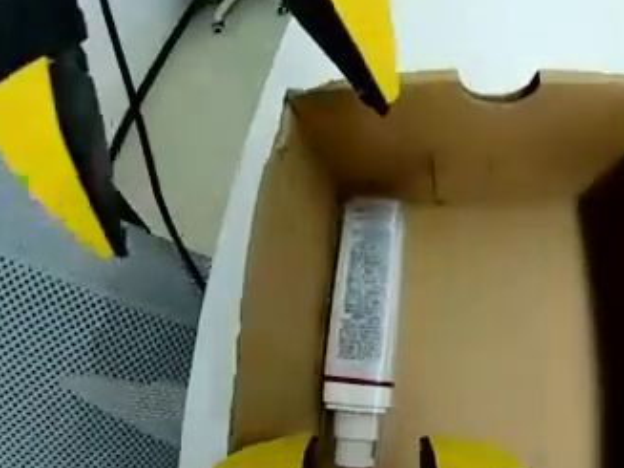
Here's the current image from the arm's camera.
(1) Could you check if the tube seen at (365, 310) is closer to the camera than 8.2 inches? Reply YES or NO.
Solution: YES
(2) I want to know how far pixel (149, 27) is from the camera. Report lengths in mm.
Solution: about 1602 millimetres
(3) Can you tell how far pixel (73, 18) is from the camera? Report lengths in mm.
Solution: about 79 millimetres
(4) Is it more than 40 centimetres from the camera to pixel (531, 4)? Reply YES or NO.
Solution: NO
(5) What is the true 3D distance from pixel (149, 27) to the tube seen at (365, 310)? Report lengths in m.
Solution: about 1.931 metres
